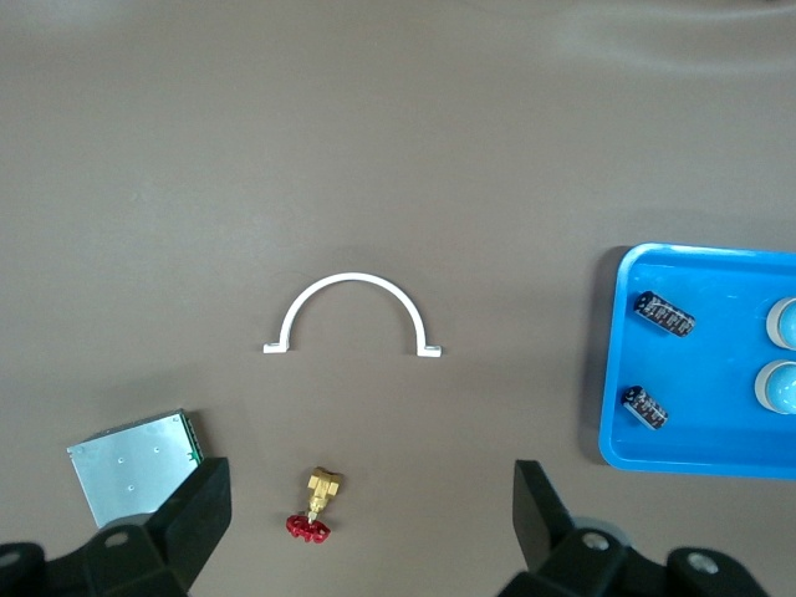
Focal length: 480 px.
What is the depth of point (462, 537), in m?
0.587
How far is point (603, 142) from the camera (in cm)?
55.2
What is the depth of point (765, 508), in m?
0.597
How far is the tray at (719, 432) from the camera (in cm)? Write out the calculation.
Real span ~ 26.1 cm
Opposite edges: (696, 473), (709, 247)
Apparent span = sqrt((709 - 696)**2 + (473 - 247)**2) = 226 px
Depth = focal length * real span / apparent span = 480 * 26.1 / 226 = 55.4 cm
